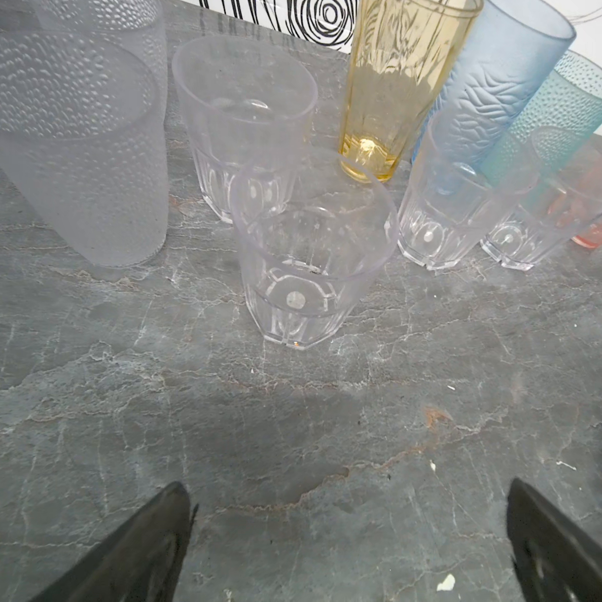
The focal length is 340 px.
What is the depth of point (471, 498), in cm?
20.8
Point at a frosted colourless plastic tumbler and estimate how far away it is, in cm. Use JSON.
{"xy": [53, 96], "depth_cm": 18.4}
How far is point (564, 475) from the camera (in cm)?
23.1
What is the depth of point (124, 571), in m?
0.068
